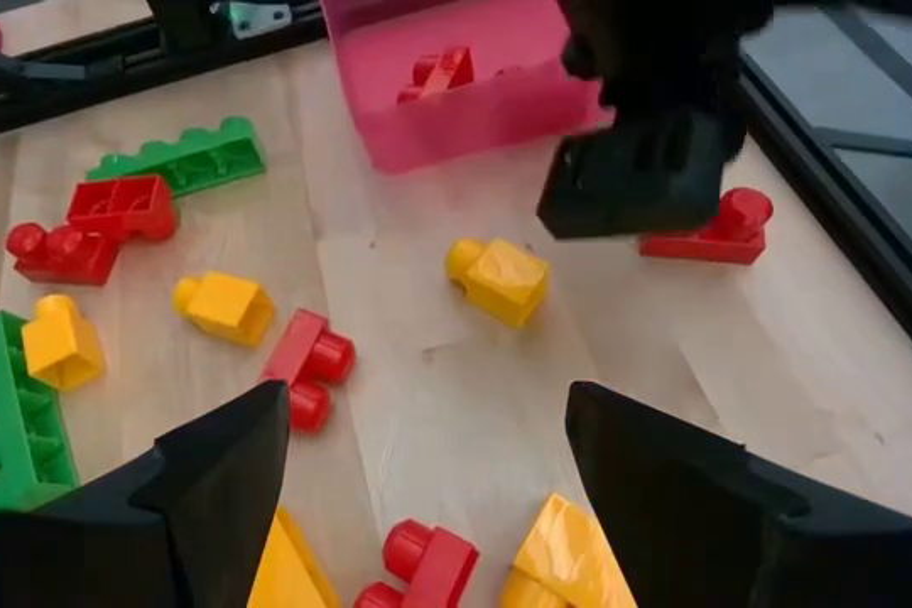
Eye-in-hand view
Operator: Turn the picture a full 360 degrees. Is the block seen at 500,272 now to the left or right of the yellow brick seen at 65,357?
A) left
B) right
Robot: B
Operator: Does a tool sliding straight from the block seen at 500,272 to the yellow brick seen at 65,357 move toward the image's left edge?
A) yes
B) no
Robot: A
